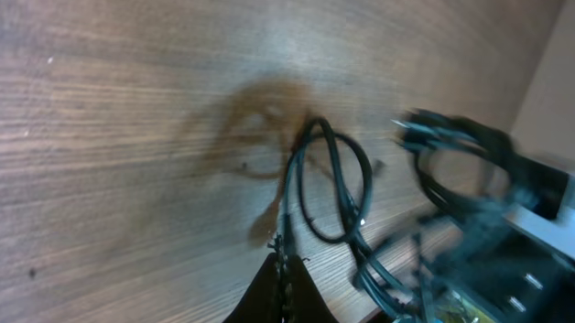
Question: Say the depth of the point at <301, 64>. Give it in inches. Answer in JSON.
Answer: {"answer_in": 8.5}

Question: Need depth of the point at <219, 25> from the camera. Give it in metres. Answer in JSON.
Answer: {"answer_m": 0.166}

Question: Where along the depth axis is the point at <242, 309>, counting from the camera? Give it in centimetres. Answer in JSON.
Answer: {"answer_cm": 6.1}

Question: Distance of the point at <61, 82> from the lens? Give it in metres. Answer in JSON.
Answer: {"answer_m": 0.129}

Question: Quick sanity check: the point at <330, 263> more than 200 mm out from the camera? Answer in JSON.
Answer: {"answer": true}

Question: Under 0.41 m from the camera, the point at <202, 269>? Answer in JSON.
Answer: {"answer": true}

